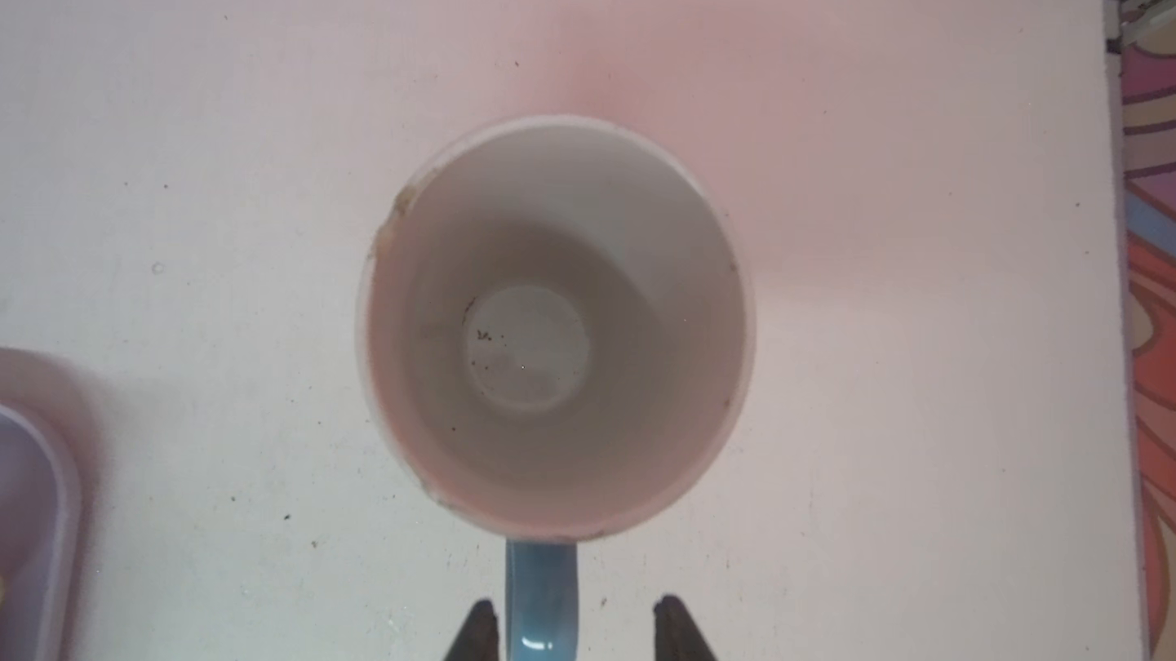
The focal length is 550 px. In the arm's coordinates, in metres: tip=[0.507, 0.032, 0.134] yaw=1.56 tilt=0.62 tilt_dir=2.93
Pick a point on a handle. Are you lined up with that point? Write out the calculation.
Handle: pixel (542, 565)
Going straight down, the gripper lands at: (543, 578)
Offset right in the image ≈ 0.000 m
Offset up in the image ≈ 0.003 m
Image right, in the arm's axes = (cos(yaw), sin(yaw)) = (cos(1.56), sin(1.56)) = (0.011, 1.000)
Image up, in the arm's axes = (-sin(yaw), cos(yaw)) = (-1.000, 0.011)
Move = offset right × image right + offset up × image up = 0.000 × (0.011, 1.000) + 0.003 × (-1.000, 0.011) = (-0.003, 0.000) m
Goal = tip + move = (0.507, 0.032) + (-0.003, 0.000) = (0.504, 0.032) m
Length of the move = √((-0.003)² + 0.000²) = 0.003 m
Lined up (within 0.02 m)? 0.003 < 0.02, so yes
